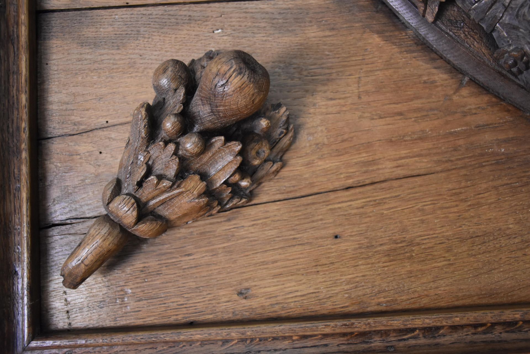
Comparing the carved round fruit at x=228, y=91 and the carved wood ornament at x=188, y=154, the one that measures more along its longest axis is the carved wood ornament.
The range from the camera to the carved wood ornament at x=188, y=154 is 44.8 cm.
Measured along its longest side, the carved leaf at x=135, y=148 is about 8.0 cm.
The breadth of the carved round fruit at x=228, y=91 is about 5.3 cm.
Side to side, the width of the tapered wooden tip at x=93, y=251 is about 2.7 cm.
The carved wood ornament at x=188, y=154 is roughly 12.3 cm across.
